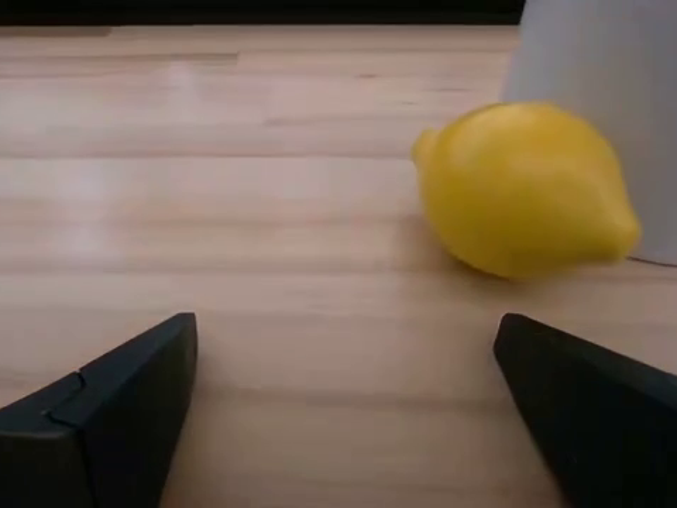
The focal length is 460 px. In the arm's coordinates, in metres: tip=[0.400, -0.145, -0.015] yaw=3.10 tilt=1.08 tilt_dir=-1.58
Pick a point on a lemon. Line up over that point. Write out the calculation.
Lemon: at (529, 212)
Spot straight below the gripper: (346, 337)
Offset right in the picture ≈ 0.038 m
Offset up in the picture ≈ 0.013 m
Picture right, in the arm's axes = (cos(yaw), sin(yaw)) = (cos(3.10), sin(3.10)) = (-0.999, 0.042)
Picture up, in the arm's axes = (-sin(yaw), cos(yaw)) = (-0.042, -0.999)
Move = offset right × picture right + offset up × picture up = 0.038 × (-0.999, 0.042) + 0.013 × (-0.042, -0.999) = (-0.039, -0.011) m
Goal = tip + move = (0.400, -0.145) + (-0.039, -0.011) = (0.361, -0.156) m
Distance to move = √((-0.039)² + (-0.011)²) = 0.041 m
Lined up before the move (within 0.02 m)? 0.041 ≥ 0.02, so no
